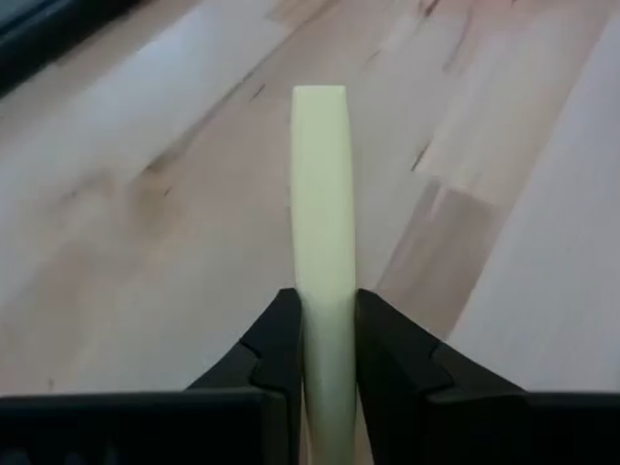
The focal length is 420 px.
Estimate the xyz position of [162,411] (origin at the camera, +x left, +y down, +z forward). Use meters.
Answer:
(0.013, 0.015, 0.035)

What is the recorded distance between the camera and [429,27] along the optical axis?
0.701ft

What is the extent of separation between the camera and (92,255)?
0.148 metres

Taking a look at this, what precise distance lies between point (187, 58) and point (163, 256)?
113 mm

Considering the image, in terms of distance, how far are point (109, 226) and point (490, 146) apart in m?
0.152

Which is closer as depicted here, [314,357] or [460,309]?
[314,357]

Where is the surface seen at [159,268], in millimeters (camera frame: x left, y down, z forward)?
(53, 12, 144)

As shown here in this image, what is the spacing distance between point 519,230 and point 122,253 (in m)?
0.141

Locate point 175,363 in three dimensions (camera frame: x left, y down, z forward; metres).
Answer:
(0.042, 0.041, 0.127)

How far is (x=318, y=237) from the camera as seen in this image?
103mm

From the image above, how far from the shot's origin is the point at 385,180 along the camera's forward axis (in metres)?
0.163

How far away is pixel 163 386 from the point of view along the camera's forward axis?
0.404ft

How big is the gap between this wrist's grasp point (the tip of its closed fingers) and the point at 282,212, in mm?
56

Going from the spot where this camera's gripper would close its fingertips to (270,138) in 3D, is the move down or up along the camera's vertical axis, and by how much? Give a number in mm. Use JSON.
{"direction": "up", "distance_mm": 59}

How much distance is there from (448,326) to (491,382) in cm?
7.2

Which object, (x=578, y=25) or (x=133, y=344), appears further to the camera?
(x=578, y=25)

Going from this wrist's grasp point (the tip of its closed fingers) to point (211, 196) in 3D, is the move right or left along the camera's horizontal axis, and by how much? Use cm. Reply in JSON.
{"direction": "left", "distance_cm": 4.3}

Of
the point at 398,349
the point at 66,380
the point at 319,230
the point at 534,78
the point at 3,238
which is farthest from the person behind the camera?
the point at 534,78

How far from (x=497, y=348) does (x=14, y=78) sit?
9.58 inches

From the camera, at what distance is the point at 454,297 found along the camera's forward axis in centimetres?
13.6

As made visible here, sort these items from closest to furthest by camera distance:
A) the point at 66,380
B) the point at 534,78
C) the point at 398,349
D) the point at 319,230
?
the point at 398,349
the point at 319,230
the point at 66,380
the point at 534,78

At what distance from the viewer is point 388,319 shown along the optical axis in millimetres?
87

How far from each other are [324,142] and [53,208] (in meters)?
0.114

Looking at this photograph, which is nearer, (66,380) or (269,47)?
(66,380)

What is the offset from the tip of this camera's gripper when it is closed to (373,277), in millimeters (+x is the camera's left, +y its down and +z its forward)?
(-17, -5, 31)

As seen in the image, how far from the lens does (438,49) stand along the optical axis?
0.204m

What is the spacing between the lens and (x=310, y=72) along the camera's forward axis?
19.9cm
